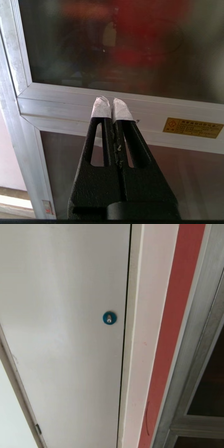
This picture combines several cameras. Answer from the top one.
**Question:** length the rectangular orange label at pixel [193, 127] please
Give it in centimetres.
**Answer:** 9.4 centimetres.

